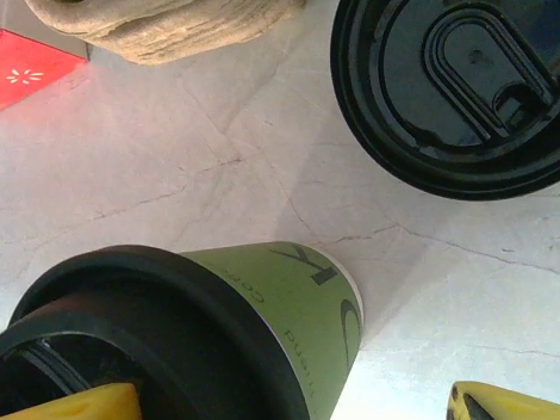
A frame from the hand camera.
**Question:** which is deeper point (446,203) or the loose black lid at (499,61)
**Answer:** Point (446,203)

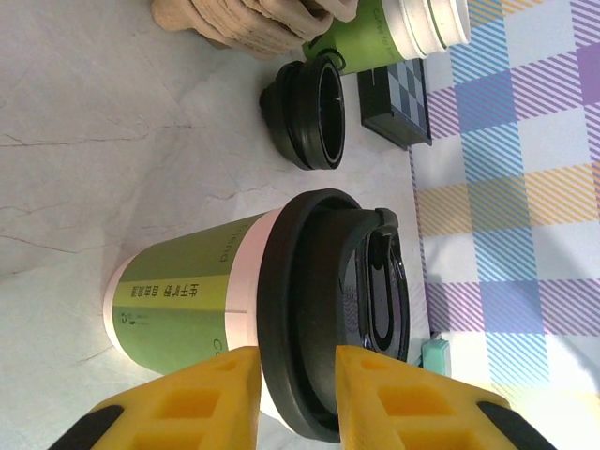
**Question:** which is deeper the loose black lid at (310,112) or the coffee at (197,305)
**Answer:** The loose black lid

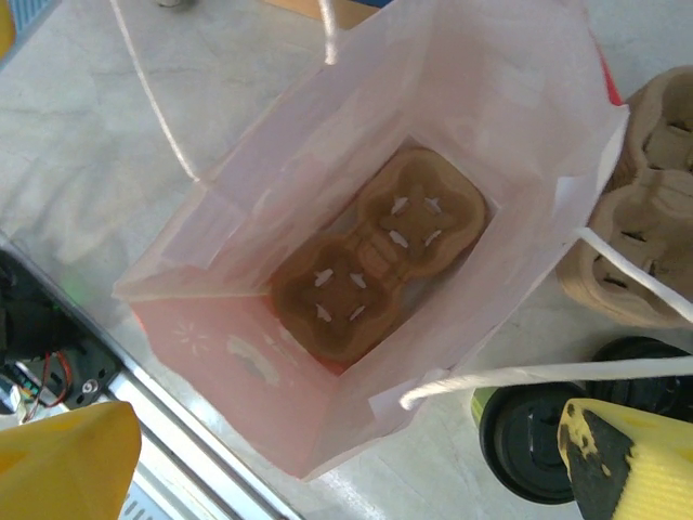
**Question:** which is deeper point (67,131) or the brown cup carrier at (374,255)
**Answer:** Point (67,131)

